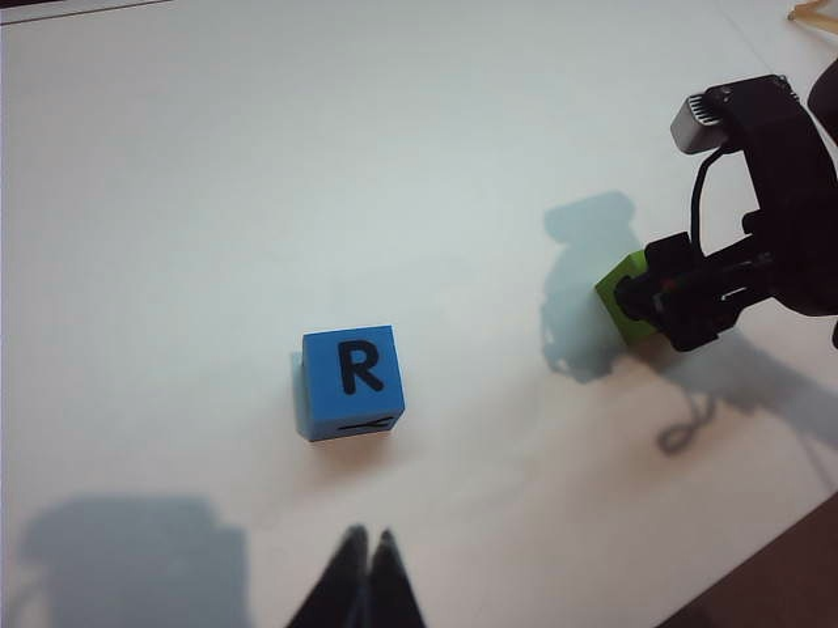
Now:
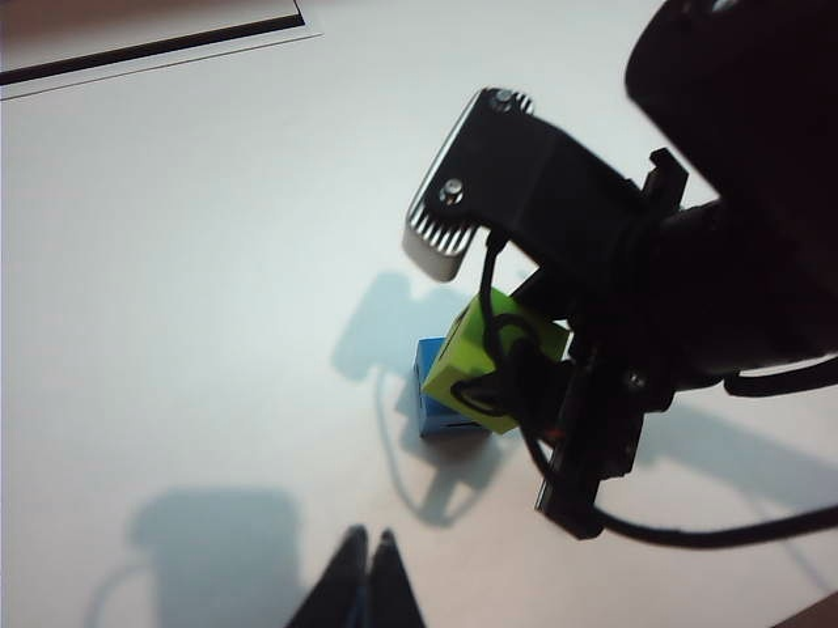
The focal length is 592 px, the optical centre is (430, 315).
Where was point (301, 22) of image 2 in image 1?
out of view
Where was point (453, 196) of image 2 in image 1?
moved
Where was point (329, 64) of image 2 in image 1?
[193, 28]
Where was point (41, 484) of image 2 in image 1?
out of view
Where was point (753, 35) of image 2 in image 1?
moved
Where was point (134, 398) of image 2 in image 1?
out of view
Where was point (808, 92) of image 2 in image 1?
moved
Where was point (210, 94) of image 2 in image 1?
[49, 59]
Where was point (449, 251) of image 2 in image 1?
moved
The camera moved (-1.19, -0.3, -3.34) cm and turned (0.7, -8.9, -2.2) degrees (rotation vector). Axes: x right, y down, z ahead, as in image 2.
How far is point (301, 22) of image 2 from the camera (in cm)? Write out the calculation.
Same point in image 1: out of view, so can't triangulate
Depth by eye ≈ 53.4 cm
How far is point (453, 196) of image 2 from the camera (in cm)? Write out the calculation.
Same point in image 1: it moved, so can't triangulate
Depth by eye ≈ 19.8 cm
